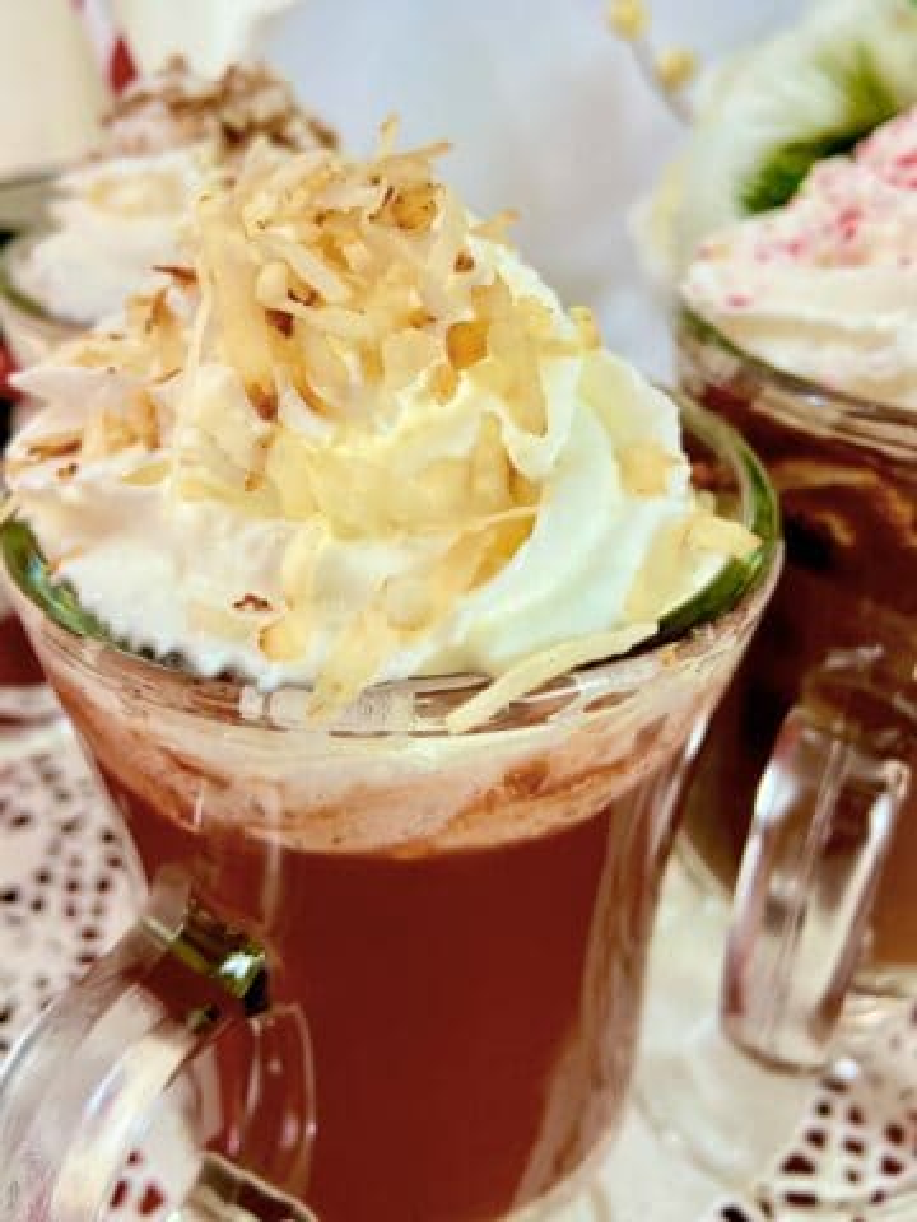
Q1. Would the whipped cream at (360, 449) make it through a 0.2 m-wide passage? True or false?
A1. true

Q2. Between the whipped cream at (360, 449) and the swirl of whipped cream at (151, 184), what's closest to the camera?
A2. the whipped cream

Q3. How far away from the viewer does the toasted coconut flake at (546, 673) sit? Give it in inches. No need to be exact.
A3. 9 in

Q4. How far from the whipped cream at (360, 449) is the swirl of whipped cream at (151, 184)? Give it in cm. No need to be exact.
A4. 14 cm

